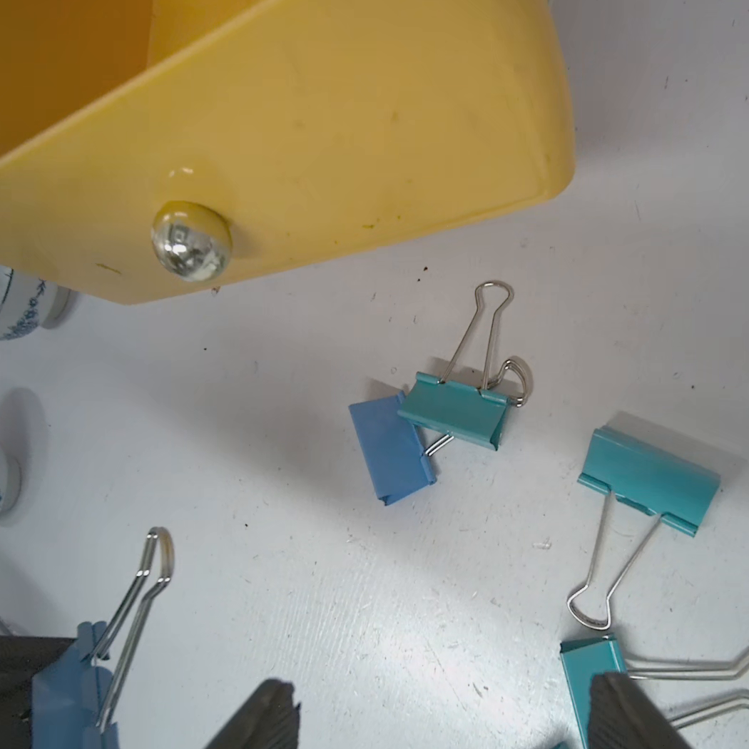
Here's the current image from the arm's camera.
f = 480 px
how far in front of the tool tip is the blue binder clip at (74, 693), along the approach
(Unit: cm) 3.8
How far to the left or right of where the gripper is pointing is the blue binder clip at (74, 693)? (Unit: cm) left: 11.0
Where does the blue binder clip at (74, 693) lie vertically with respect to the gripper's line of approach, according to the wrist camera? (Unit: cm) down: 5.7
